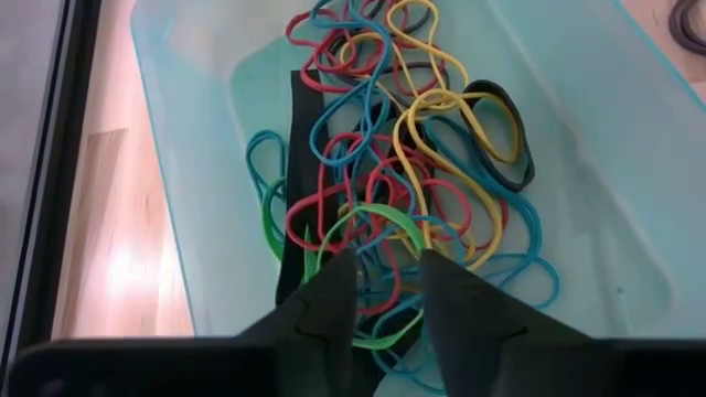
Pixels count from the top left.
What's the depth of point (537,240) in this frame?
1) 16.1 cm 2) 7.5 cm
1
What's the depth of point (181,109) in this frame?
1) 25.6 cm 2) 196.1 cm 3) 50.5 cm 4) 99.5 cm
1
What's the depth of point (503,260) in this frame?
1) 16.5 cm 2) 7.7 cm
1
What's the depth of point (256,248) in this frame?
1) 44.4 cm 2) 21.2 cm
2
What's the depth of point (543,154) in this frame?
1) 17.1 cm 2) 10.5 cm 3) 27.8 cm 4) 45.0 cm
1
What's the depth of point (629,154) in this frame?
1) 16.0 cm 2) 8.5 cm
1
